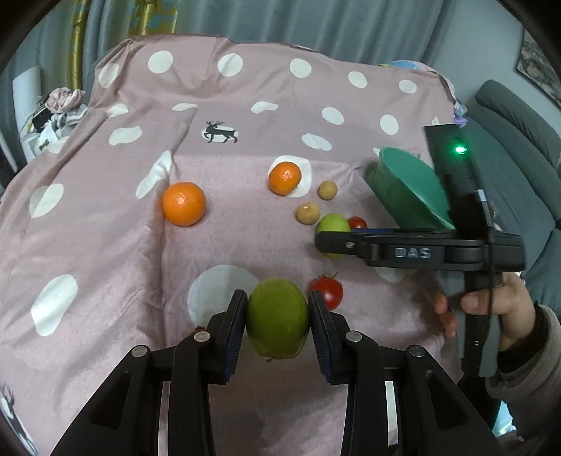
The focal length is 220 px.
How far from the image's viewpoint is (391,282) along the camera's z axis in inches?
8.66

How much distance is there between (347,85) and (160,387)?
2.483ft

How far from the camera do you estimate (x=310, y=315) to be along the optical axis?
0.10 m

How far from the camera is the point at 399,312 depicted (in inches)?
7.51

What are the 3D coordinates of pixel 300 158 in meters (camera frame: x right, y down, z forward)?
(0.031, -0.116, 0.296)

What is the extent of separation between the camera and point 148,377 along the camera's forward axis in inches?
2.12

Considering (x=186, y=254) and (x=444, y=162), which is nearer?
(x=444, y=162)

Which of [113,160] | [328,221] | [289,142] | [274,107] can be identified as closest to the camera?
[328,221]

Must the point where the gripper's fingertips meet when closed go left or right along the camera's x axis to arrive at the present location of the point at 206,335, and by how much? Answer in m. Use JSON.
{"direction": "left", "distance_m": 0.028}

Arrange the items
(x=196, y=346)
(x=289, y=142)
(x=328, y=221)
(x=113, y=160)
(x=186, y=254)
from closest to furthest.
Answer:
1. (x=196, y=346)
2. (x=186, y=254)
3. (x=328, y=221)
4. (x=113, y=160)
5. (x=289, y=142)

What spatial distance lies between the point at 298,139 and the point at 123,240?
0.37 m

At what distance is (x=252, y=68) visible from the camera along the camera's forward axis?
1.443 ft

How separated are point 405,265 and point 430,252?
19 millimetres

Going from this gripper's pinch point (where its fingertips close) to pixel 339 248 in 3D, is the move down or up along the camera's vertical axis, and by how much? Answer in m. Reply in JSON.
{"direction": "up", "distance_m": 0.027}

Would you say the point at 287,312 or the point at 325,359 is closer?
the point at 325,359

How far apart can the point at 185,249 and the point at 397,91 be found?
782mm

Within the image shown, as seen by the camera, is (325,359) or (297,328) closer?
(325,359)

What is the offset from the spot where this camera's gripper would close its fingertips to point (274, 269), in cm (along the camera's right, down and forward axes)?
(-0.4, -0.6, 7.5)

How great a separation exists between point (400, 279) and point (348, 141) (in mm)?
380

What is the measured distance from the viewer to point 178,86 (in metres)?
0.41

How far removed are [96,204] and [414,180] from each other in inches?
20.67

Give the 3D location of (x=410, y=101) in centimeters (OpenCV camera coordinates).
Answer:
(44.4, -46.6, 51.6)

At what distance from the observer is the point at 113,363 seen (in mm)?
93

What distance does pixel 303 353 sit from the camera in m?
0.16

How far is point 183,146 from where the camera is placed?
28.1cm

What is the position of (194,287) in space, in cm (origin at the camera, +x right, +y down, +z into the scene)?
(-7.3, 4.1, 17.3)

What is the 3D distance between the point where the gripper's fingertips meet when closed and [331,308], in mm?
67
